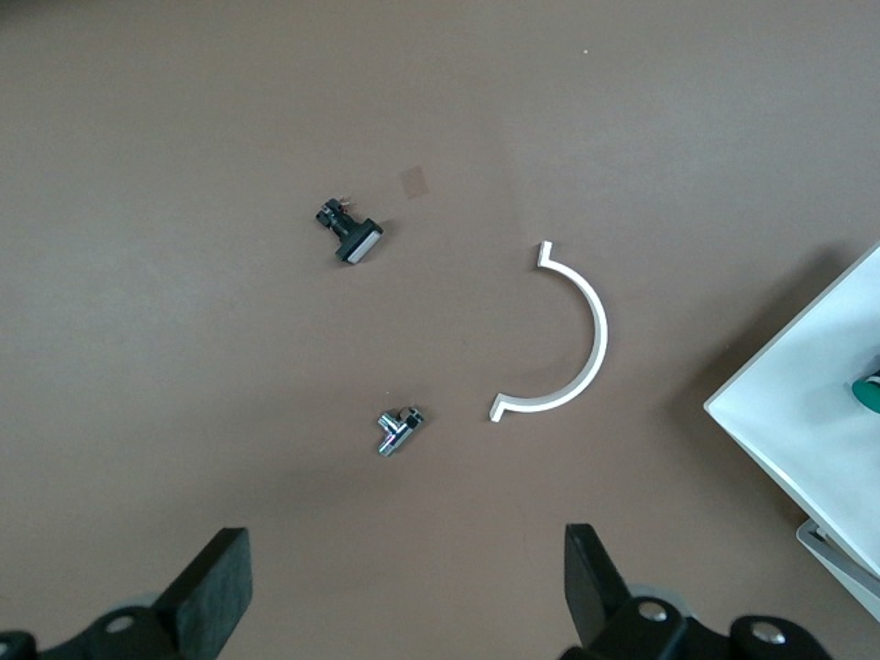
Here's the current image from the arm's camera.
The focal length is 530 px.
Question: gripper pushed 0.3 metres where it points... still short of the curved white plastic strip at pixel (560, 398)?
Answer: Yes

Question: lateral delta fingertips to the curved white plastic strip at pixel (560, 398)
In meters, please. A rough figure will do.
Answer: 0.13 metres right, roughly.

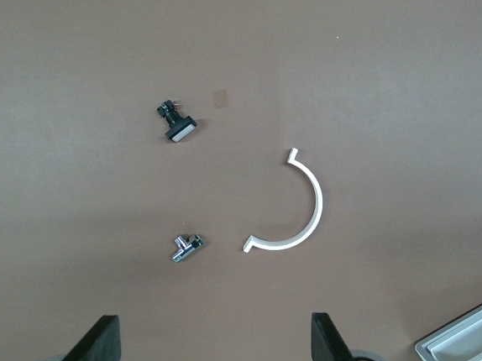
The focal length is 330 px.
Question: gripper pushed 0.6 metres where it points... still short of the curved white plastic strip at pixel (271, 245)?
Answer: No

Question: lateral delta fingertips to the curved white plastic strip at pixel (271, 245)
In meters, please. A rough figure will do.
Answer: 0.07 metres right, roughly.

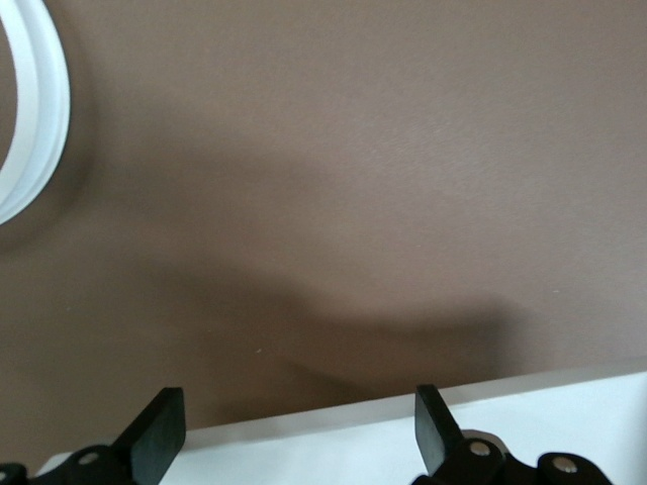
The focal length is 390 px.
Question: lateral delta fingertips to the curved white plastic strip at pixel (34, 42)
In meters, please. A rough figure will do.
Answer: 0.11 metres left, roughly.

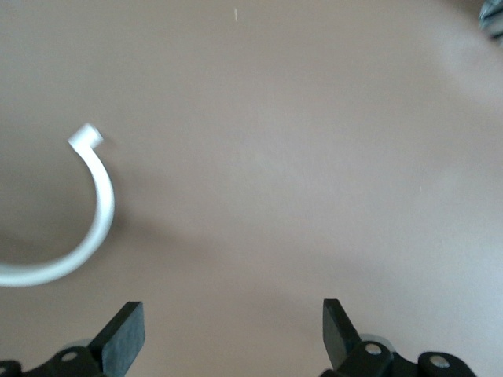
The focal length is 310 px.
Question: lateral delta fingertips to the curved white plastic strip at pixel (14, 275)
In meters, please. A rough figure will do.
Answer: 0.23 metres left, roughly.

